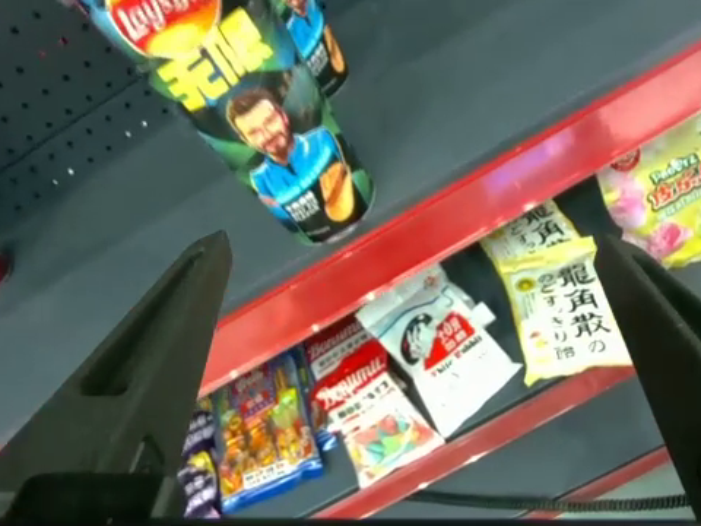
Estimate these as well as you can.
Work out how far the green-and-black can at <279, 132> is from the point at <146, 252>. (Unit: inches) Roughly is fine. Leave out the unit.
8
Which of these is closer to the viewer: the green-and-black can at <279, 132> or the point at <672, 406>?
point at <672, 406>
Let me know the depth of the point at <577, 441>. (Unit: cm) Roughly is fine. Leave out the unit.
88
